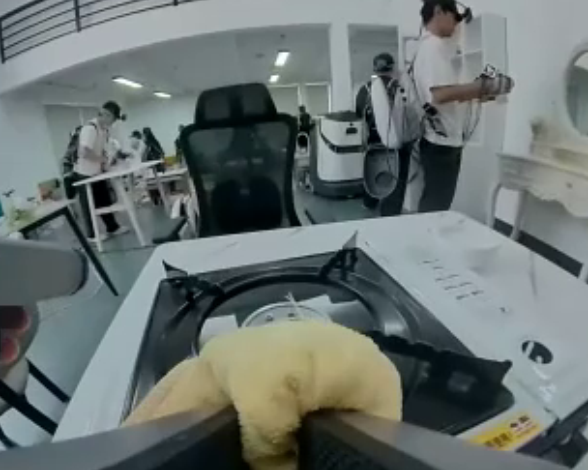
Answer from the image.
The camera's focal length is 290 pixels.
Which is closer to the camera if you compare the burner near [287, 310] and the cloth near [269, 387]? Going with the cloth.
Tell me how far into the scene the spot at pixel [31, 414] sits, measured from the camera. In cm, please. 52 cm or so.
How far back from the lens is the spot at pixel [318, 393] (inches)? Approximately 4 in.
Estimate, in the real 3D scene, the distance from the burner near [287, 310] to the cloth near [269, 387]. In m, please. 0.13 m or so.
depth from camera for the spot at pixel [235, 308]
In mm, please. The depth is 227 mm.
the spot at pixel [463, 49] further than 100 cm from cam Yes.
